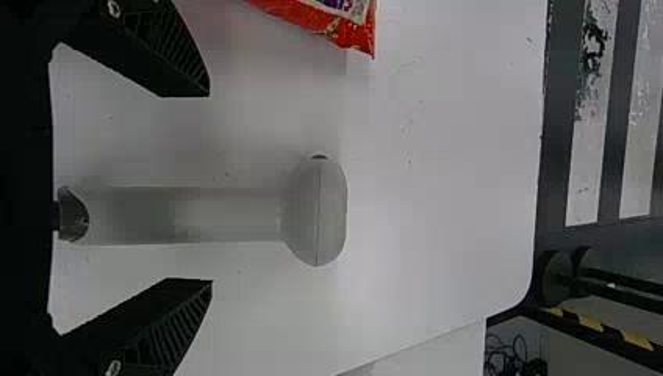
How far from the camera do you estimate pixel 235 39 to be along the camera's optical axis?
0.222 metres

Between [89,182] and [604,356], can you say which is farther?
[604,356]

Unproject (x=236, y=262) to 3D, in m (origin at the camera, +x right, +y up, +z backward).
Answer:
(-0.069, -0.052, -0.235)

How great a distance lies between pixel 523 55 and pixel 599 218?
94.38 inches

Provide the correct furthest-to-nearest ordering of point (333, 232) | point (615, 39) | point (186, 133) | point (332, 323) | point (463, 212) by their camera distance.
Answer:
1. point (615, 39)
2. point (463, 212)
3. point (332, 323)
4. point (186, 133)
5. point (333, 232)

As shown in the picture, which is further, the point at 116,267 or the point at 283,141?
the point at 283,141

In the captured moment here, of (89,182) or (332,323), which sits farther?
(332,323)

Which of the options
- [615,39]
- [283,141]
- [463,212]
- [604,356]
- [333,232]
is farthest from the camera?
[615,39]

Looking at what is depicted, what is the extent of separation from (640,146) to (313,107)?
313.4cm

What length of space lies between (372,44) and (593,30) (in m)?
2.400

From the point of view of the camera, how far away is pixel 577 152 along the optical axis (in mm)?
1991

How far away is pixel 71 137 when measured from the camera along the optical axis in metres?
0.181

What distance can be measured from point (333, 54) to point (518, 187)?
11.06 inches

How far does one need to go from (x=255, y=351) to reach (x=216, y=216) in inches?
5.01

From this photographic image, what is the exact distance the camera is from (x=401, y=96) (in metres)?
0.300

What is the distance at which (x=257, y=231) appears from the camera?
0.600 ft

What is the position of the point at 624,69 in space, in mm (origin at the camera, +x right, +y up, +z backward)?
(1893, 768, -2216)

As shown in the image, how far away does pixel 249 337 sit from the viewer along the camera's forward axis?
244mm

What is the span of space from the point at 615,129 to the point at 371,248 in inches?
105.21

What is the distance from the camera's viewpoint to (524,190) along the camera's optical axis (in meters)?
0.411

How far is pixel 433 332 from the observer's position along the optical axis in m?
0.346

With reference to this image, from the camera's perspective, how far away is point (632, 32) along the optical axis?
222.4cm

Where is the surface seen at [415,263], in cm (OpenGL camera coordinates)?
(7.5, -7.4, -32.4)
